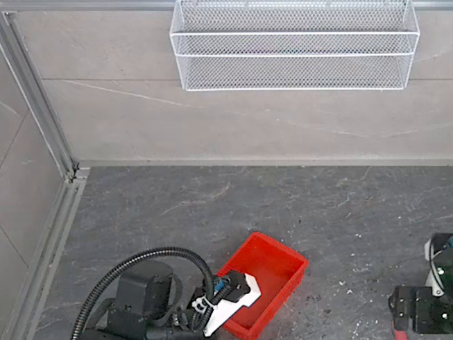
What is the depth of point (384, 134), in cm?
122.2
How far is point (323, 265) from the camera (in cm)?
105.3
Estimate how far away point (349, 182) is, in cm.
120.2
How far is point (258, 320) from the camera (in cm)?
90.3
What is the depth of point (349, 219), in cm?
113.0
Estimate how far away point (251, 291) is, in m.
0.64
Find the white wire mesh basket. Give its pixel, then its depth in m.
(256, 53), 1.025 m
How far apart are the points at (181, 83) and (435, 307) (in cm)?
60.3
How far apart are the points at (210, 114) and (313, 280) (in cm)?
45.4
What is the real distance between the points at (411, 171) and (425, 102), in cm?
17.2
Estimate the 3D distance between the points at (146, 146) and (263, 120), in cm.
30.3
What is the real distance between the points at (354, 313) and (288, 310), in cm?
12.7
